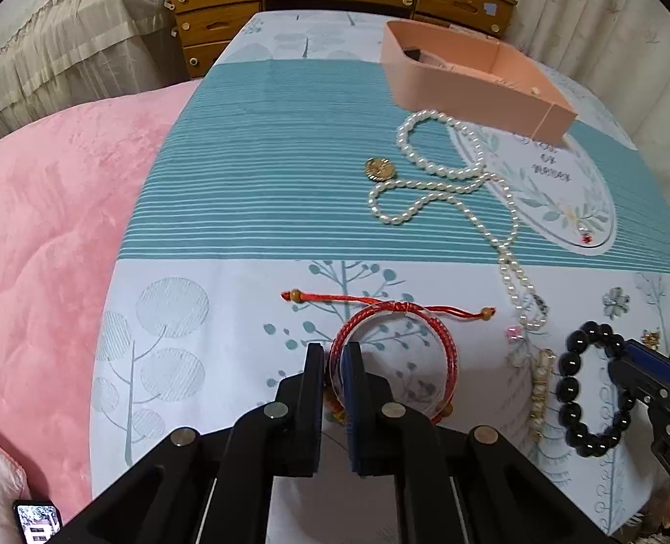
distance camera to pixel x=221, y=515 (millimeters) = 42
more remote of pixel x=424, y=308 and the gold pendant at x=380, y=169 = gold pendant at x=380, y=169
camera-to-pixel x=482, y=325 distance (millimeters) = 143
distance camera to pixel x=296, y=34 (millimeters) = 278
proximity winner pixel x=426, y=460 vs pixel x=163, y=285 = pixel x=426, y=460
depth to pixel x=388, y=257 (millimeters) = 156
